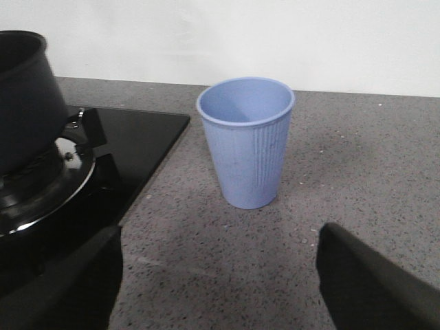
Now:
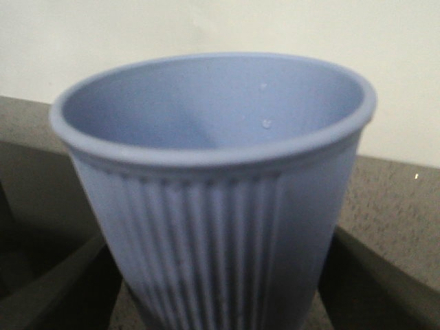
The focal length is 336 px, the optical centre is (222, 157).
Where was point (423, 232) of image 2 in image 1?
[314, 125]
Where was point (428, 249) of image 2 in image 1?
[314, 133]
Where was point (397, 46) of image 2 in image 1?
[302, 16]
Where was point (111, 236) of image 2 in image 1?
on the gripper
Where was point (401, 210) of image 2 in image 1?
[306, 116]
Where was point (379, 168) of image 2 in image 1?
[300, 94]
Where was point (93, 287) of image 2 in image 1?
on the gripper
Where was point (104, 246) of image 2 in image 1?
on the gripper
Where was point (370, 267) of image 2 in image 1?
on the gripper
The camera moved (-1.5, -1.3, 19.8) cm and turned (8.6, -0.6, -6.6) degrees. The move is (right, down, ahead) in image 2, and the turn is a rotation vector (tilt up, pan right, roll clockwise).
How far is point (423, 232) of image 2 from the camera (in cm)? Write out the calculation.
In image 1: (314, 125)
Lens distortion: small
Corrected for the turn = (314, 125) rotated by (-8.6, 0.6, 6.6) degrees = (318, 186)
Shift in x = 318 - 423 = -105 px
Pixels from centre = 318 - 222 = 96 px
Depth = (focal length * move right - pixels from centre * move ahead) / shift = (336 * (-1.5) - 96 * 19.8) / (-105) = (-504 - 1900.8) / (-105) = -2404.8 / (-105) = 22.9 cm
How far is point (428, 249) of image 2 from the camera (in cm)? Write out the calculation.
In image 1: (314, 133)
Lens distortion: small
Corrected for the turn = (314, 133) rotated by (-8.6, 0.6, 6.6) degrees = (317, 194)
Shift in x = 317 - 428 = -111 px
Pixels from centre = 317 - 222 = 95 px
Depth = (focal length * move right - pixels from centre * move ahead) / shift = (336 * (-1.5) - 95 * 19.8) / (-111) = (-504 - 1881) / (-111) = -2385 / (-111) = 21.5 cm
